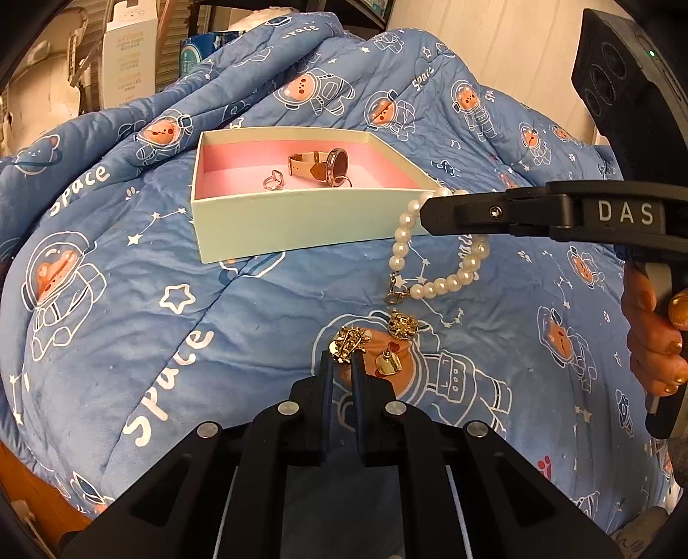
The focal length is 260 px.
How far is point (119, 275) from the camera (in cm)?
12.6
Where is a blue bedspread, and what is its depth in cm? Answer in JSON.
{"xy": [127, 342], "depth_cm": 10.5}
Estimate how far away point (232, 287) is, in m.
0.15
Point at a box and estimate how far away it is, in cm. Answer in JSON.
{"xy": [240, 218], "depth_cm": 14.6}
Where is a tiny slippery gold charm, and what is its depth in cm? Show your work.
Pixel: (352, 338)
Endpoints: (338, 362), (360, 328)
Span in the image = √((360 − 338)² + (362 − 328)²) = 40 px
Real span ≈ 2.2 cm
Distance from the camera = focal length × real span / span in the image = 260 × 2.2 / 40 = 14.3 cm
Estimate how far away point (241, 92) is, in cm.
25.4
